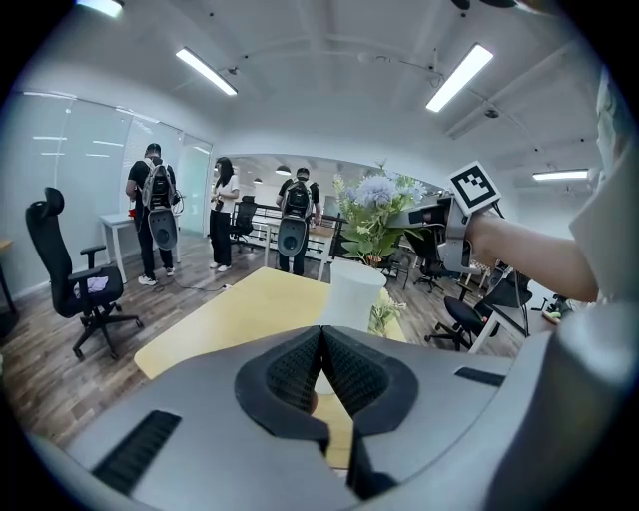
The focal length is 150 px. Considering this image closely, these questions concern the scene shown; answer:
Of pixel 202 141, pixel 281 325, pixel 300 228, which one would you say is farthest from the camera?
pixel 202 141

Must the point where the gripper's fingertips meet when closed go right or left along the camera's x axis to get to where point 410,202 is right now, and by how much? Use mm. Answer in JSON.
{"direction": "right", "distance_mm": 153}

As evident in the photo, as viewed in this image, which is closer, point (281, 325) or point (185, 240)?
point (281, 325)

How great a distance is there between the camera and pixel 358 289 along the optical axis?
0.20 meters

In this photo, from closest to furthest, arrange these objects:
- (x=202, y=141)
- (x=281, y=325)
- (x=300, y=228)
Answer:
(x=281, y=325) < (x=300, y=228) < (x=202, y=141)

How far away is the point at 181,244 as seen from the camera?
2.74 m

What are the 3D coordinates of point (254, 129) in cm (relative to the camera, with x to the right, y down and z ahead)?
(-166.2, -308.5, 297.0)

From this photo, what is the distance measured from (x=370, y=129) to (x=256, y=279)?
3803 mm

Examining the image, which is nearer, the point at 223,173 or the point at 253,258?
the point at 223,173

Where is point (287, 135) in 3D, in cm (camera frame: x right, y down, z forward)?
(-78.2, -273.1, 295.2)

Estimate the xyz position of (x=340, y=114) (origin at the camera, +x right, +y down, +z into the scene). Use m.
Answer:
(0.453, -3.120, 2.683)

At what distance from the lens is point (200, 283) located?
5.701ft

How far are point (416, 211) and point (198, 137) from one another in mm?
4613

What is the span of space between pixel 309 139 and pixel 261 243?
2722 millimetres

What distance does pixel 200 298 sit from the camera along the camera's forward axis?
1.50 metres

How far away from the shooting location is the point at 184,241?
294.2cm

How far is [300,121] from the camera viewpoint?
282.9 centimetres

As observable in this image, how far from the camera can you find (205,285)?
1733mm

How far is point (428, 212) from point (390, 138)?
3.79m

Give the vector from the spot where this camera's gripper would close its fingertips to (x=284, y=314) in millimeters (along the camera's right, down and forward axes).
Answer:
(-128, 150, 355)

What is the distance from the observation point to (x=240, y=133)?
302.0cm

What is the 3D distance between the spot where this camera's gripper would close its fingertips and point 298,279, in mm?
609

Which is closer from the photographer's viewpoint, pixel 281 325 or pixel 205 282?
pixel 281 325

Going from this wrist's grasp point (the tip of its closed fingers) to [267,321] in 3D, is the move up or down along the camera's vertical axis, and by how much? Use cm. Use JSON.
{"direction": "down", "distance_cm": 15.4}

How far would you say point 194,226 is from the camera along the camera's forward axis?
3291 millimetres

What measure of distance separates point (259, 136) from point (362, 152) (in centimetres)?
251.6

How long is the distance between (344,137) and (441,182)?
246.0 centimetres
